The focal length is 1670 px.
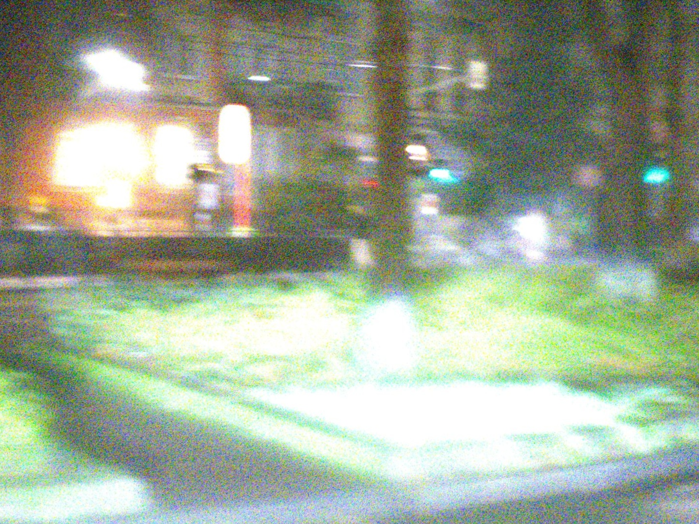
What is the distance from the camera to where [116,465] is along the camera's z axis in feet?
27.9

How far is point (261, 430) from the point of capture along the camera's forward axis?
10596 millimetres

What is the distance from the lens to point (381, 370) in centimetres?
1269

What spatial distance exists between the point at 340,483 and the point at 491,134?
62315mm

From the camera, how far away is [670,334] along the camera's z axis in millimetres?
15028

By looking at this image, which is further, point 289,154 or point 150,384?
point 289,154

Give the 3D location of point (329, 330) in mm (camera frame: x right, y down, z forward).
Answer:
(-169, 569, 14028)

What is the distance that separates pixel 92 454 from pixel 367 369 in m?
3.23

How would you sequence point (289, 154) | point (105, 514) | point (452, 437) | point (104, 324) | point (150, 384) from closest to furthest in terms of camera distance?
point (105, 514)
point (452, 437)
point (150, 384)
point (104, 324)
point (289, 154)

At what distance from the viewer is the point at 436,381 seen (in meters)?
12.6

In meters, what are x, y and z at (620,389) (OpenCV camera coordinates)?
(2.10, 0.98, 12.92)

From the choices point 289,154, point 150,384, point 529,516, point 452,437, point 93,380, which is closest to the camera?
point 529,516

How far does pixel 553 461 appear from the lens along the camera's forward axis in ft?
31.8

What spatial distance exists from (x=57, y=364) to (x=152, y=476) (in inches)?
211

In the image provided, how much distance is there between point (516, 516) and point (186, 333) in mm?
4973

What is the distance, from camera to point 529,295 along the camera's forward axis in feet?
57.6

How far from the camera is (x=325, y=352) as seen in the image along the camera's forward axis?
13.4m

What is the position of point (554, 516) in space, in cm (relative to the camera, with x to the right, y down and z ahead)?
(114, 141, 926)

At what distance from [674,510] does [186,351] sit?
5192 mm

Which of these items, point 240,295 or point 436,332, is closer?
point 436,332

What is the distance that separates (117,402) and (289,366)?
1.44 meters

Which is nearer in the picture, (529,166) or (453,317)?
(453,317)

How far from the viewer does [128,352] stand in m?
13.8
